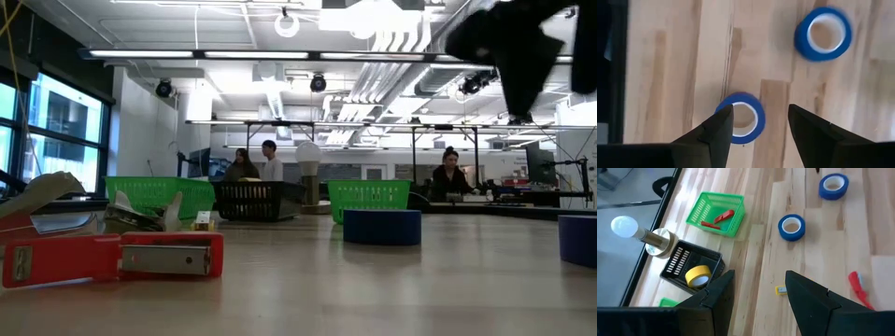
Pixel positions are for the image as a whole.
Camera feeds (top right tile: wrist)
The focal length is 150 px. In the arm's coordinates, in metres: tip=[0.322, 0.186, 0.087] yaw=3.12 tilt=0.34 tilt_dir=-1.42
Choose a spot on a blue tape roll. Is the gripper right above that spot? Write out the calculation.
Blue tape roll: at (742, 117)
Where the gripper would land: (761, 94)
Error right in the picture ~ -0.025 m
Error up in the picture ~ -0.031 m
Picture right, in the arm's axes = (cos(yaw), sin(yaw)) = (cos(3.12), sin(3.12)) = (-1.000, 0.022)
Picture up, in the arm's axes = (-sin(yaw), cos(yaw)) = (-0.022, -1.000)
Move = error right * picture right + error up * picture up = -0.025 * (-1.000, 0.022) + (-0.031) * (-0.022, -1.000) = (0.026, 0.030) m
New position = tip + move = (0.322, 0.186) + (0.026, 0.030) = (0.348, 0.216) m
Distance to move = sqrt(0.026**2 + 0.030**2) = 0.040 m
Lined up (within 0.02 m)? 0.040 >= 0.02, so no
